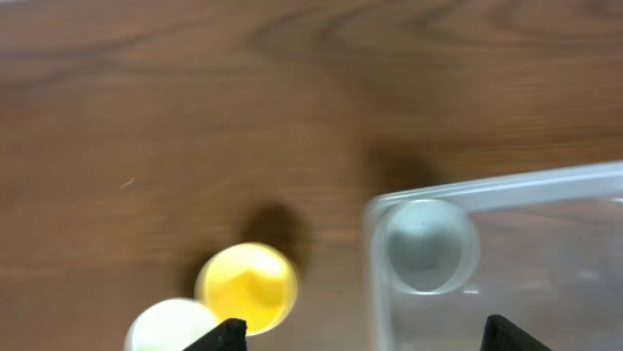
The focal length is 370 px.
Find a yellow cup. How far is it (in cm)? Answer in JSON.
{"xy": [246, 287], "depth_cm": 37.8}
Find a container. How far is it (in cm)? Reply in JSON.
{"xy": [595, 267], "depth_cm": 37.5}
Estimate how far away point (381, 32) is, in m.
0.42
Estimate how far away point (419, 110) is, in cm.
41.0
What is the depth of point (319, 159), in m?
0.41
